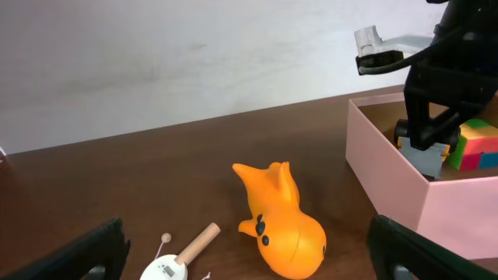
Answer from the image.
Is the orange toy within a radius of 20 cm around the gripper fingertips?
yes
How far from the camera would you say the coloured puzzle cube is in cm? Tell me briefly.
The coloured puzzle cube appears at a camera distance of 31.5 cm.
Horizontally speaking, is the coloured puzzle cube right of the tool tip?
yes
